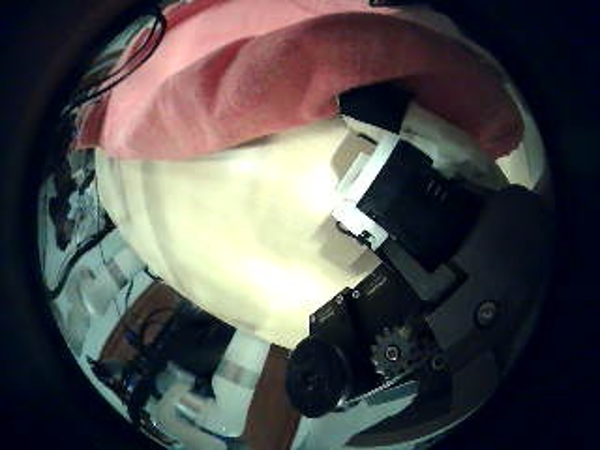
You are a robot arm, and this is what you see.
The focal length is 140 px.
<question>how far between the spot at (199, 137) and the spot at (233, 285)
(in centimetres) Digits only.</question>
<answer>16.7</answer>
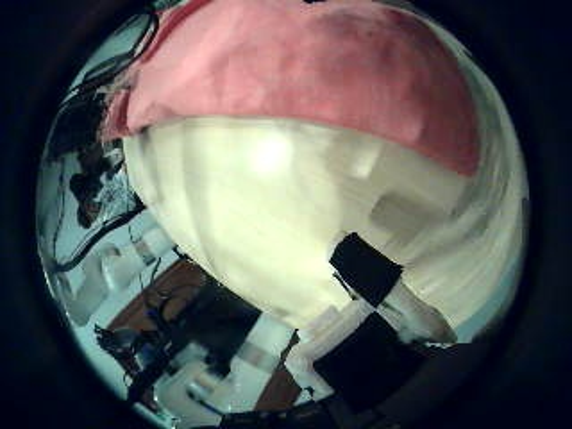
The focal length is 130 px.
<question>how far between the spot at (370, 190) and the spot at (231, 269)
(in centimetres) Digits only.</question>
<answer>22.9</answer>
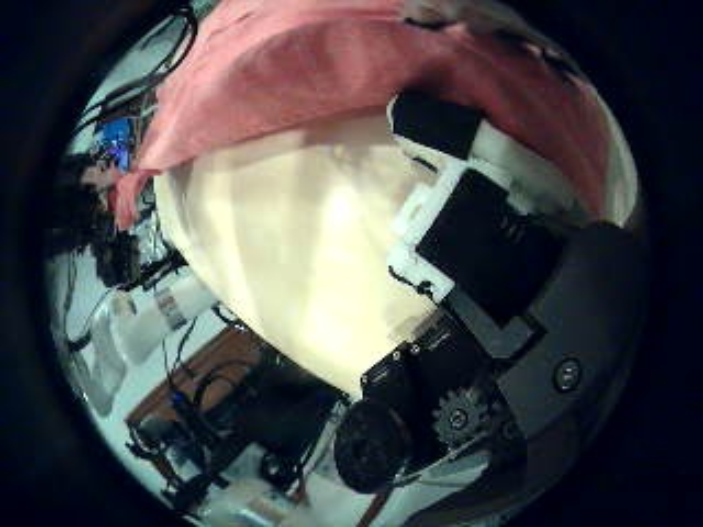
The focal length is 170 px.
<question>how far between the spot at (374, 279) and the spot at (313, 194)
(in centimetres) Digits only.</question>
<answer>5.9</answer>
